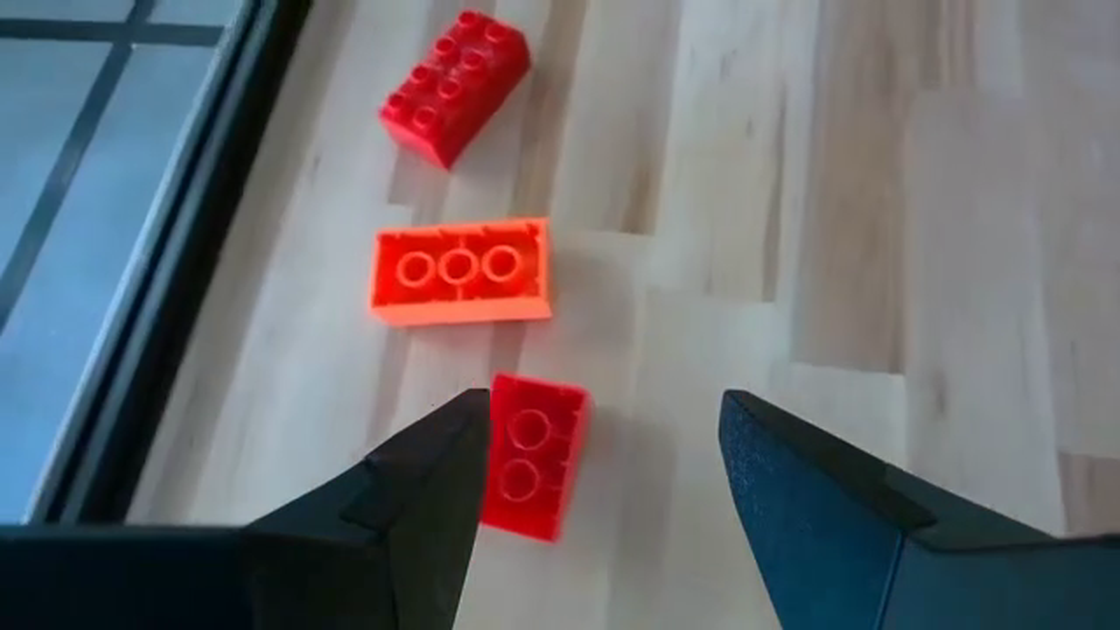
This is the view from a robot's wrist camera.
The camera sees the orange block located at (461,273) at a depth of 210mm.
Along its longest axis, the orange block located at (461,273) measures 65mm.
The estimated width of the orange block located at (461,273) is 36mm.
